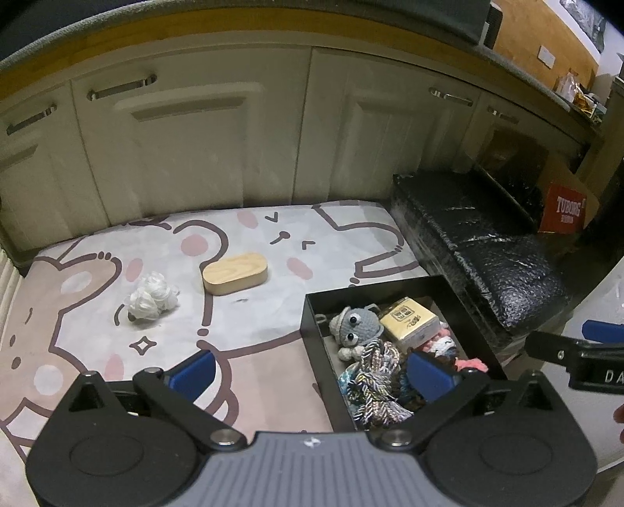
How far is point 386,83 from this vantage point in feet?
1.209

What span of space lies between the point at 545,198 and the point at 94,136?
3.293 feet

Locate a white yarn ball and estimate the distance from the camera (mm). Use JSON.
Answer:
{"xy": [150, 296], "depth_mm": 315}

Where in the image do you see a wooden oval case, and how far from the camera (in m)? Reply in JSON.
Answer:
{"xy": [235, 272], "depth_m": 0.379}

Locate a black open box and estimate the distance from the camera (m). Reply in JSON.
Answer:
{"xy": [312, 327], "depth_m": 0.301}

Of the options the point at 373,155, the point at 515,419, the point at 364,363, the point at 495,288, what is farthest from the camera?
the point at 373,155

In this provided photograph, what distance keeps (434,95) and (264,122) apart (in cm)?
30.2

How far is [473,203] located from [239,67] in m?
0.452

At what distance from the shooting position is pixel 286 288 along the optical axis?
39.8 centimetres

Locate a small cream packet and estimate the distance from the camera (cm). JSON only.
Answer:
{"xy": [410, 321], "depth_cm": 31.1}

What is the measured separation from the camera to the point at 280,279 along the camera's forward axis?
1.337ft

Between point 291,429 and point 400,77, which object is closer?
point 291,429

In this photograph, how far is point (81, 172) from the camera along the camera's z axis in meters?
0.334

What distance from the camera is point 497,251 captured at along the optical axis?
0.392 metres

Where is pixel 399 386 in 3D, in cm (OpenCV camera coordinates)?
(8.5, 9.9, 25.3)

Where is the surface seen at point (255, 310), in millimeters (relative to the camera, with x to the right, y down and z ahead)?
(-69, 36, 368)

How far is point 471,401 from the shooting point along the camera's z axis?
0.072 metres

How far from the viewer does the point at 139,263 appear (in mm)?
394

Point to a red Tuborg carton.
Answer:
[567, 211]

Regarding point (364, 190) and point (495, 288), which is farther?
point (364, 190)

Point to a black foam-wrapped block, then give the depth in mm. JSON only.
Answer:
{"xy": [480, 249], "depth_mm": 391}

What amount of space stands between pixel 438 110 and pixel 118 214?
60.7 centimetres

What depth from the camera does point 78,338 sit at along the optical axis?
0.298 metres
